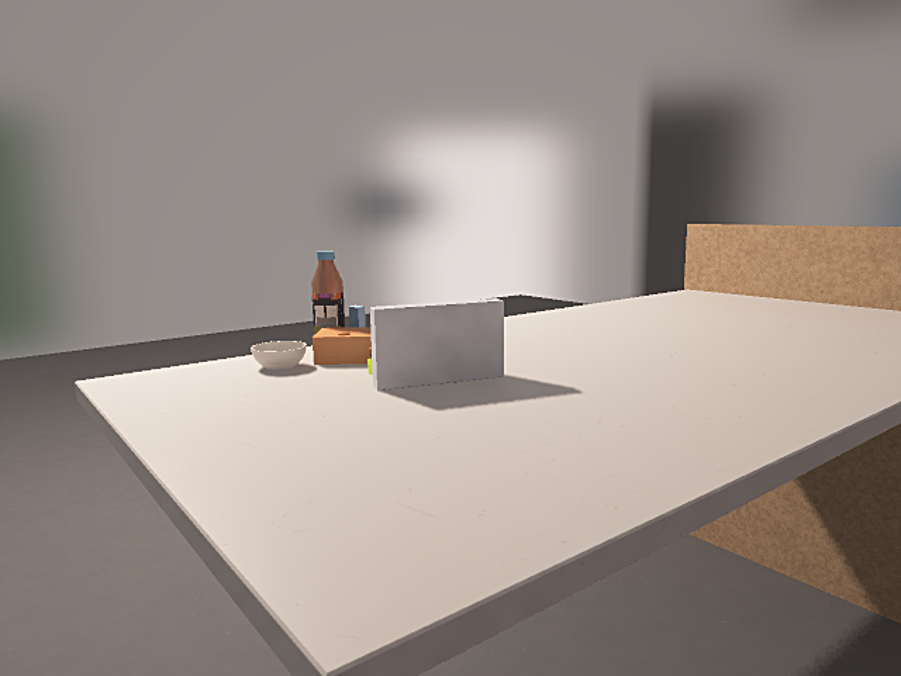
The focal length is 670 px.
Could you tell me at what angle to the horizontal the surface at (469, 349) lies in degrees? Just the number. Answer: 90
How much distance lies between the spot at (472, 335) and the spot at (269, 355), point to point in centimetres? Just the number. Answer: 31.1
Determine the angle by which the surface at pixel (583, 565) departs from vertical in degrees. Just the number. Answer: 1
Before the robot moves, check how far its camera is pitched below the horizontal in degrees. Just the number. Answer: 11
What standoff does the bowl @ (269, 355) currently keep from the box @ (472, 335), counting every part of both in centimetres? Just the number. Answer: 16.0
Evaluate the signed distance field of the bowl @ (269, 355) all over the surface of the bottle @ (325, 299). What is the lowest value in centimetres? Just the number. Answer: 6.8
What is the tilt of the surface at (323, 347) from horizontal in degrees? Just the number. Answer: 90
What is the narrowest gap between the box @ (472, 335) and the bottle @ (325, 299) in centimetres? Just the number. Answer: 24.1
